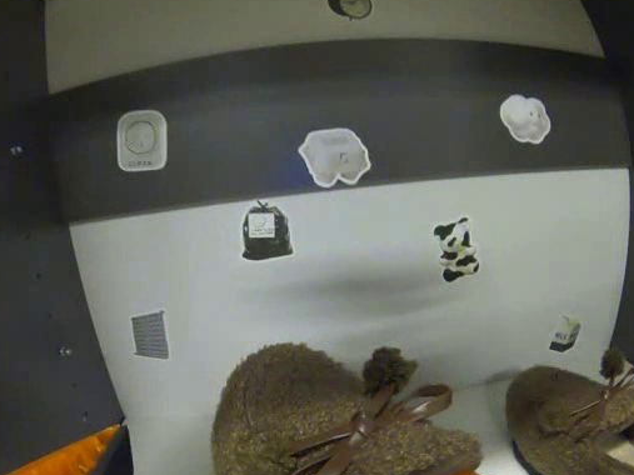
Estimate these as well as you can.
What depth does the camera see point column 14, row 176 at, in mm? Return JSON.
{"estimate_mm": 196}
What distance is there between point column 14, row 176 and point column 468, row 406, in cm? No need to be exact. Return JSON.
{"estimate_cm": 39}
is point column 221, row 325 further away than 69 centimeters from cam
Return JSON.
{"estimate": false}
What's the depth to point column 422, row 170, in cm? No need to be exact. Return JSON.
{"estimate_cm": 28}
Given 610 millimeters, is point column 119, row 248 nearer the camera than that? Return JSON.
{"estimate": true}
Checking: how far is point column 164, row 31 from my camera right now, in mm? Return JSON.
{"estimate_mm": 242}
